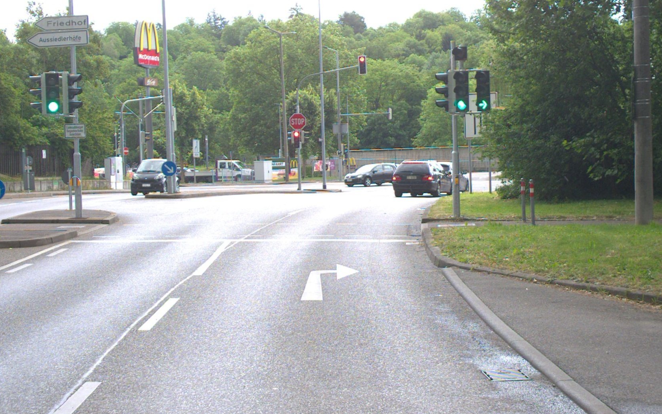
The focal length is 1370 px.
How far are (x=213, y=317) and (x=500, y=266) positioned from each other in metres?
5.30

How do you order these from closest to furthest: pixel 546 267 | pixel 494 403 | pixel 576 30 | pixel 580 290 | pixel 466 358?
1. pixel 494 403
2. pixel 466 358
3. pixel 580 290
4. pixel 546 267
5. pixel 576 30

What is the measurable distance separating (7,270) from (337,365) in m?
10.3

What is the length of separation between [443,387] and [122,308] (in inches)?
233

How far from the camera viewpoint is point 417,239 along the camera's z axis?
26.0m

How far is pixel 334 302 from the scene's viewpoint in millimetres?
15409

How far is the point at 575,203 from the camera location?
37.1 metres

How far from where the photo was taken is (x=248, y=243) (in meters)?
25.3

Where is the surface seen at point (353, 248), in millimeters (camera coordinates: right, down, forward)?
(399, 717, 23879)

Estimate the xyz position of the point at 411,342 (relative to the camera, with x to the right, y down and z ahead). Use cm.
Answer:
(73, 122, 1236)

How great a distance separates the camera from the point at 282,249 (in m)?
23.4

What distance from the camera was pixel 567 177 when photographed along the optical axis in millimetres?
37988

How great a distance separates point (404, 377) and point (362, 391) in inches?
26.1

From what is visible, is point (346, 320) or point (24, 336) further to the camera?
point (346, 320)

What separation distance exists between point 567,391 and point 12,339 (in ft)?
17.3

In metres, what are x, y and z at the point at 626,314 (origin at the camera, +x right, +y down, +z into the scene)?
(2.98, 1.07, 13.77)

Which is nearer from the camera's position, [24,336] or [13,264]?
[24,336]

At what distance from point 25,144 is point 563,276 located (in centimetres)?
5455

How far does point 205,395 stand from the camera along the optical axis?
9600mm

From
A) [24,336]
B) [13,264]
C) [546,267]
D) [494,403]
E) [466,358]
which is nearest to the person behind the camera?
[494,403]

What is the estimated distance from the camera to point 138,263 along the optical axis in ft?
68.2

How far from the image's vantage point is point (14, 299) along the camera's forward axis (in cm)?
1580

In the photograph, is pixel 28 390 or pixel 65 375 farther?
pixel 65 375
